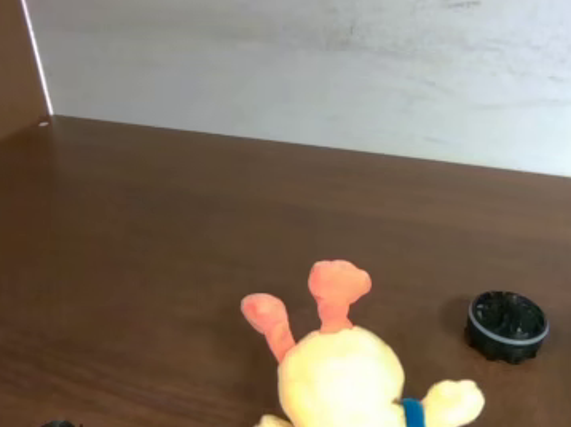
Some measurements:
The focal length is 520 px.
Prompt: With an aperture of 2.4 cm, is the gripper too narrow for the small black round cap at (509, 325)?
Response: Yep

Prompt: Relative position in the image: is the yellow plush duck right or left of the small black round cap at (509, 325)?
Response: Left

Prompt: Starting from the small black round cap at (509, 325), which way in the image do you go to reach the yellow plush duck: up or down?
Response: Down

